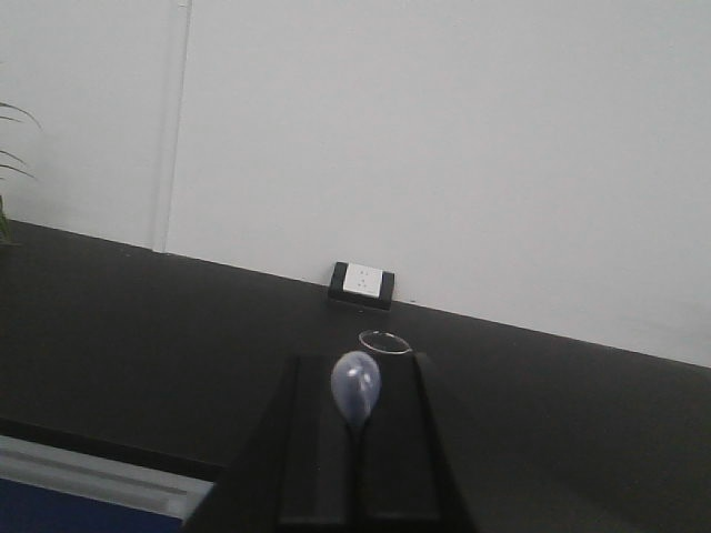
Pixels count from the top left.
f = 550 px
For the spot at pixel column 271, row 178 versus the spot at pixel column 61, row 504, closer to the camera is the spot at pixel column 61, row 504.
The Euclidean distance from the spot at pixel column 211, row 304 to the spot at pixel column 158, row 239 measures 34.8 cm.
Measured from the camera, the spot at pixel column 186, row 312 is 98.4 cm away.
The estimated depth of the spot at pixel column 211, row 304 from the camera is 104.3 cm.
The z-distance from the camera to the spot at pixel column 188, row 107 is 122.7 cm.
The depth at the spot at pixel column 677, row 54 is 110.7 cm.
The depth of the spot at pixel column 158, row 239 is 130.2 cm.
